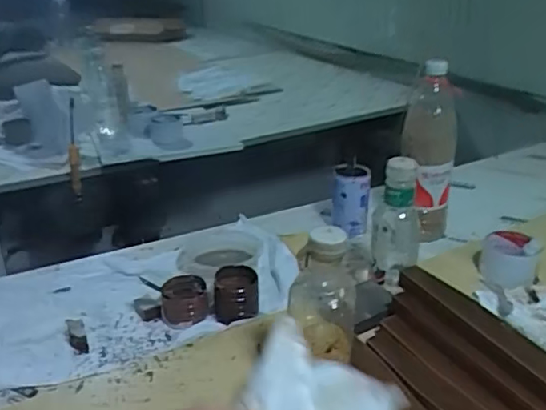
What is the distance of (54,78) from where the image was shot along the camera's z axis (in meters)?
1.501

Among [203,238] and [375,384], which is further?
[203,238]

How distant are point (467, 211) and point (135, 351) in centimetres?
76.0

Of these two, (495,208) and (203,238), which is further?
(495,208)

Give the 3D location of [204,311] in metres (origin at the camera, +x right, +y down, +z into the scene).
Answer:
(-0.096, 0.148, 0.789)

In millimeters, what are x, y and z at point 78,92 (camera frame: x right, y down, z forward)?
(-511, -296, 1486)

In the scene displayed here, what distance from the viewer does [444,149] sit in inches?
39.71

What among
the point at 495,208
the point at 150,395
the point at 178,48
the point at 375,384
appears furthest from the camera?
the point at 178,48

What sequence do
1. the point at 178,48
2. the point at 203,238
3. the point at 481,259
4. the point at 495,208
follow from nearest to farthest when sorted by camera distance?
the point at 481,259, the point at 203,238, the point at 495,208, the point at 178,48

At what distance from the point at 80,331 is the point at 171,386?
163 mm

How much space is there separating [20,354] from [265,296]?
1.137 feet

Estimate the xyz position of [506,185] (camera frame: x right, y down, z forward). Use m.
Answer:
(0.505, -0.042, 1.223)

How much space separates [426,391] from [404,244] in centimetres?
23.4

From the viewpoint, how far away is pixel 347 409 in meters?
0.553

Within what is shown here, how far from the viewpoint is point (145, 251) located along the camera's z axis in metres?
0.954

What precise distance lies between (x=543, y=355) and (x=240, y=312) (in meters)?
0.380

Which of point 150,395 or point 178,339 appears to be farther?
point 178,339

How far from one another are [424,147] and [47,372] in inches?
27.25

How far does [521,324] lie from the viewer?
650 millimetres

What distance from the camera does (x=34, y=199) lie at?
131.6 cm

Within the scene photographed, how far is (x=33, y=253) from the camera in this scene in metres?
1.483

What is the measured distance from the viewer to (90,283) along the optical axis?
0.887m

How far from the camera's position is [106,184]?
1331mm
